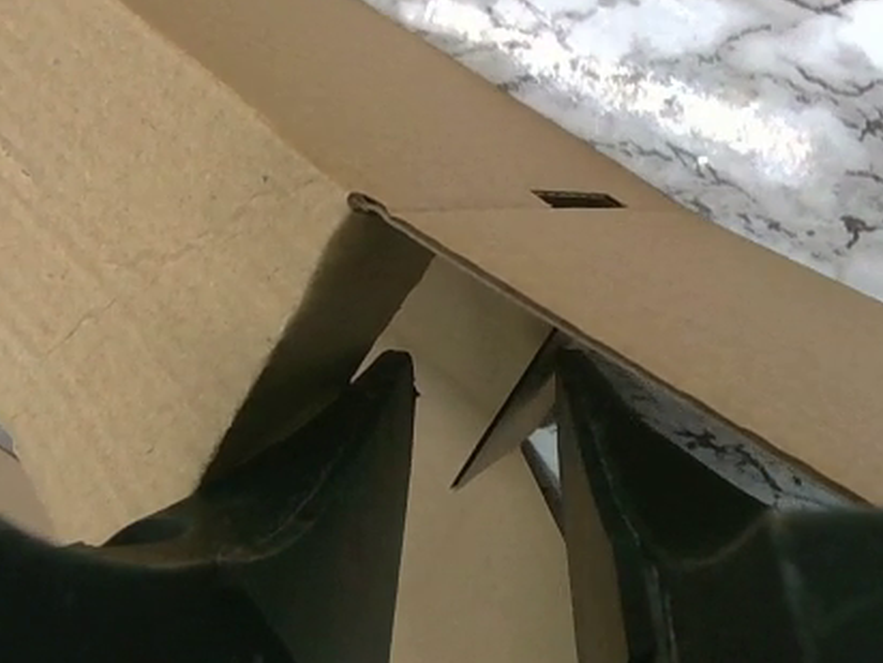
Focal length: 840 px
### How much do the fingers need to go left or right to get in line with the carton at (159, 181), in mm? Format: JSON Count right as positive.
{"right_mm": -34}

